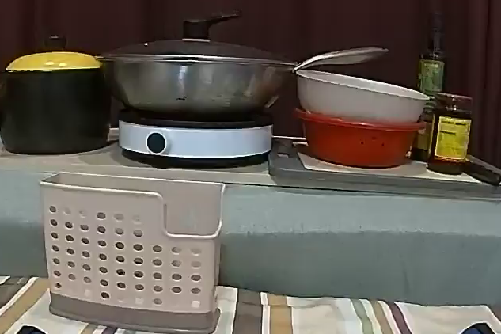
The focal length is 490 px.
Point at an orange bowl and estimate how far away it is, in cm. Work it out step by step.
Pixel: (344, 142)
Edge pixels: (305, 135), (410, 147)
Apparent size = sqrt((410 - 305)**2 + (147 - 135)**2) = 106 px
Physical size ~ 17.0 cm
Distance from the camera = focal length * physical size / apparent size = 490 * 17.0 / 106 = 78.6 cm
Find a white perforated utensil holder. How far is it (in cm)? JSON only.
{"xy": [129, 245], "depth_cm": 46.2}
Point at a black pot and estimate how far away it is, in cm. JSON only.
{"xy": [55, 110], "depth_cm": 75.7}
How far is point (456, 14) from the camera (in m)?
1.001
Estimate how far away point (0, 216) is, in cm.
63.4
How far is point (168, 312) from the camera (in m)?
0.478
